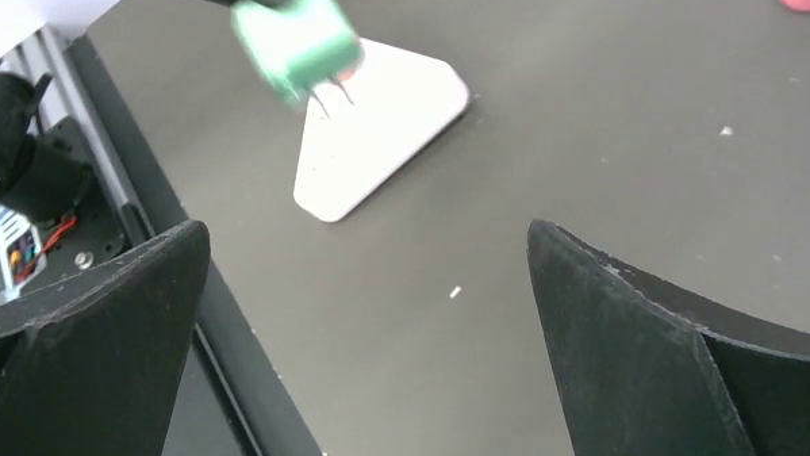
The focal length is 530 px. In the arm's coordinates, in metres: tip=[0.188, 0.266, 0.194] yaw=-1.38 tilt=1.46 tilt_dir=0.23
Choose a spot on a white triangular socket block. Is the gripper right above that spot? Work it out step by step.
White triangular socket block: pixel (368, 125)
Going straight down, the gripper lands at: (481, 367)
Error right in the picture ≈ -0.052 m
Error up in the picture ≈ 0.149 m
Picture right, in the arm's axes = (cos(yaw), sin(yaw)) = (cos(-1.38), sin(-1.38)) = (0.190, -0.982)
Picture up, in the arm's axes = (-sin(yaw), cos(yaw)) = (0.982, 0.190)
Move = error right × picture right + error up × picture up = -0.052 × (0.190, -0.982) + 0.149 × (0.982, 0.190) = (0.136, 0.079) m
Target = tip + move = (0.188, 0.266) + (0.136, 0.079) = (0.324, 0.345) m
Length of the move = √(0.136² + 0.079²) = 0.157 m
Lined up (within 0.02 m)? 0.157 ≥ 0.02, so no
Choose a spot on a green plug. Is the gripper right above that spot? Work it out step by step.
Green plug: pixel (302, 43)
Going straight down, the gripper lands at: (481, 367)
Error right in the picture ≈ -0.037 m
Error up in the picture ≈ 0.102 m
Picture right, in the arm's axes = (cos(yaw), sin(yaw)) = (cos(-1.38), sin(-1.38)) = (0.190, -0.982)
Picture up, in the arm's axes = (-sin(yaw), cos(yaw)) = (0.982, 0.190)
Move = error right × picture right + error up × picture up = -0.037 × (0.190, -0.982) + 0.102 × (0.982, 0.190) = (0.093, 0.056) m
Target = tip + move = (0.188, 0.266) + (0.093, 0.056) = (0.281, 0.322) m
Length of the move = √(0.093² + 0.056²) = 0.109 m
Lined up (within 0.02 m)? 0.109 ≥ 0.02, so no
